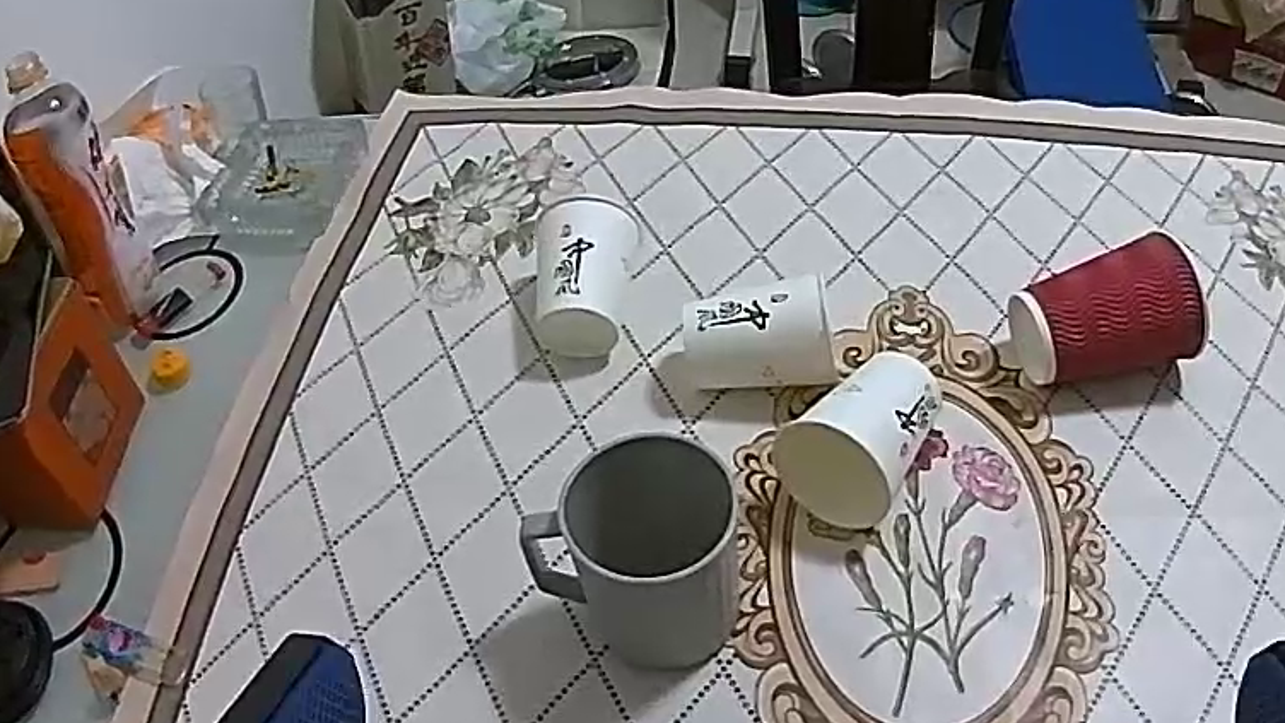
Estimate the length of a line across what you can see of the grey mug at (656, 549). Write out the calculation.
True size ≈ 10.7 cm
Opposite edges: (576, 469), (731, 624)
Size in pixels = √((731 - 576)² + (624 - 469)²) = 219 px
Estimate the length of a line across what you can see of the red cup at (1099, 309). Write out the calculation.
True size ≈ 7.1 cm
Opposite edges: (1081, 266), (1126, 371)
Size in pixels = √((1126 - 1081)² + (371 - 266)²) = 114 px
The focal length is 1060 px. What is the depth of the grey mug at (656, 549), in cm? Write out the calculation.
Distance from the camera = focal length × true size / size in pixels = 1060 × 10.7 / 219 = 51.8 cm
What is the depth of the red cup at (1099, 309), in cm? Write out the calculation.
Distance from the camera = focal length × true size / size in pixels = 1060 × 7.1 / 114 = 66.0 cm
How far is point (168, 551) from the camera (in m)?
0.567
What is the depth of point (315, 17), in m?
1.215
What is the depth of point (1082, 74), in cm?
182.1
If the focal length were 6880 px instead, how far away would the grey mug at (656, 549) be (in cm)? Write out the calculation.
Distance from the camera = focal length × true size / size in pixels = 6880 × 10.7 / 219 = 336.1 cm
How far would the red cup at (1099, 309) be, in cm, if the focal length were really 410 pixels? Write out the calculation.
Distance from the camera = focal length × true size / size in pixels = 410 × 7.1 / 114 = 25.5 cm
